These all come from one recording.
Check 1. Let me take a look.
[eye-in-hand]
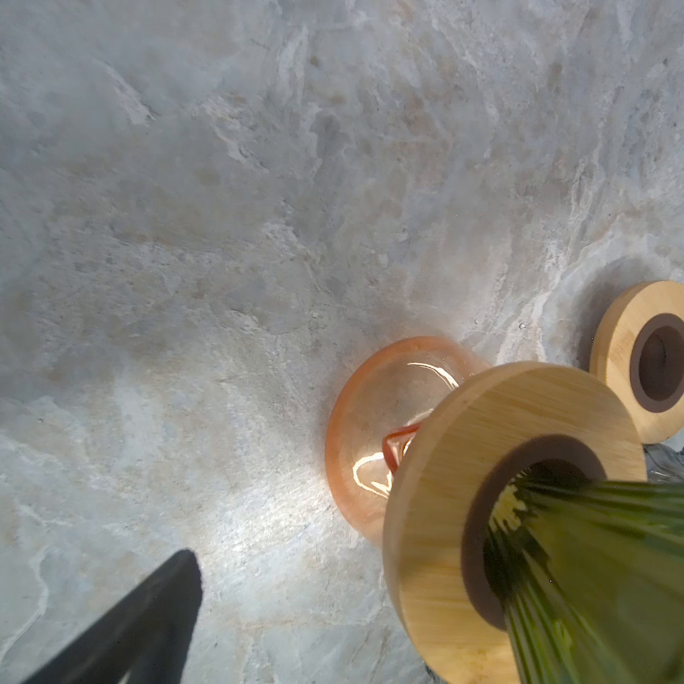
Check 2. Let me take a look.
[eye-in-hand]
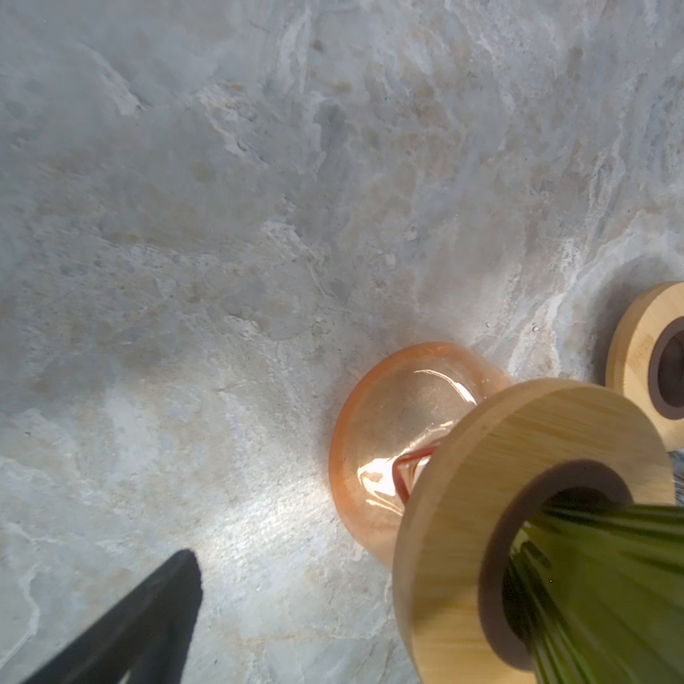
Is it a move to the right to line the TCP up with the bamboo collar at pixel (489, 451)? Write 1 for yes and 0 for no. 1
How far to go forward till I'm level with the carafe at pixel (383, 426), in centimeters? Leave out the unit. 9.7
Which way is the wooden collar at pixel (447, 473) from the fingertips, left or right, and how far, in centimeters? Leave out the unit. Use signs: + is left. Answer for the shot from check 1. -1.8
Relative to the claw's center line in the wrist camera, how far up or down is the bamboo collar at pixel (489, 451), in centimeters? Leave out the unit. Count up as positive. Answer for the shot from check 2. 2.2
